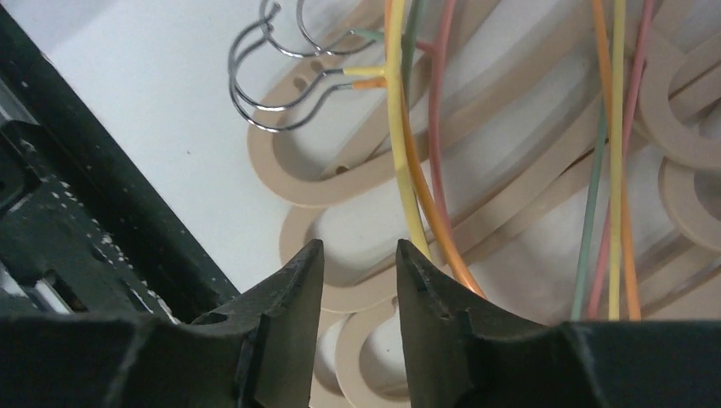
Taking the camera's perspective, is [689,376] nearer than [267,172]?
Yes

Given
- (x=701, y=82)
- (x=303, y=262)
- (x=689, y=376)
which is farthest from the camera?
(x=701, y=82)

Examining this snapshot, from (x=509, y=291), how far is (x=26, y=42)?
0.346 m

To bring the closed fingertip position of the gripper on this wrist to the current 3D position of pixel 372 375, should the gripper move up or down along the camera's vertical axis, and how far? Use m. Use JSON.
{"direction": "down", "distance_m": 0.094}

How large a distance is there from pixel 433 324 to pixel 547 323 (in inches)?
7.82

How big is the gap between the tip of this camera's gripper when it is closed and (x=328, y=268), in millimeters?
91

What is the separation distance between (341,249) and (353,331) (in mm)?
53

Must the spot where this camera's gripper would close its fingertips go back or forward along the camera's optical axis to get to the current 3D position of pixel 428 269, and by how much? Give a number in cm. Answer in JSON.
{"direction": "back", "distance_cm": 4.2}

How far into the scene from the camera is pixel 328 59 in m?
0.226

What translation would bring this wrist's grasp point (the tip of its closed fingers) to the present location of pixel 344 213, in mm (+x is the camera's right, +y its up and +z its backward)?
(-10, 11, -84)

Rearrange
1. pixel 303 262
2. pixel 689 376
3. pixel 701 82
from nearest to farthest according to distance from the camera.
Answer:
pixel 689 376, pixel 303 262, pixel 701 82

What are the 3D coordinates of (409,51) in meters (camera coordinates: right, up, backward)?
(0.026, 0.088, -0.211)

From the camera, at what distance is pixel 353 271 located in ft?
0.769

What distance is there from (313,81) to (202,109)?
7.3cm

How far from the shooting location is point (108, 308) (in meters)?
0.231

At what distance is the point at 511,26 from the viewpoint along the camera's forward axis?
9.09 inches

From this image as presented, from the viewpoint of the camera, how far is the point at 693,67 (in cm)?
21.7

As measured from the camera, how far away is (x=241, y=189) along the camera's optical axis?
232 mm

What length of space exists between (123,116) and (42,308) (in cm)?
13.3

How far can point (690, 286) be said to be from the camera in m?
0.218

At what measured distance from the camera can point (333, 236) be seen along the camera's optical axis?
0.233 meters

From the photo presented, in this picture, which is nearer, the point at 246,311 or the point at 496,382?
the point at 496,382

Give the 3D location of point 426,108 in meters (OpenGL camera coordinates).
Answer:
(0.040, 0.060, -0.232)

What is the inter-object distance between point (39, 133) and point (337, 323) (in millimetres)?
229

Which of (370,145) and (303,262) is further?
(370,145)

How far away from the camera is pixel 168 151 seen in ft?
0.760

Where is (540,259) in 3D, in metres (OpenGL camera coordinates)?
(0.113, -0.036, -0.234)
